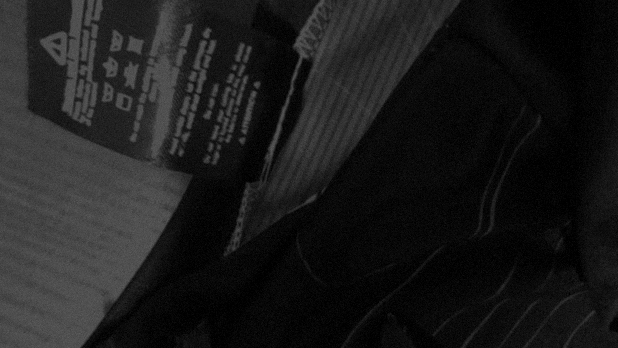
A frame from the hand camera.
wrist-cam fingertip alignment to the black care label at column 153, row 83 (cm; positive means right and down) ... -2.6, -6.2
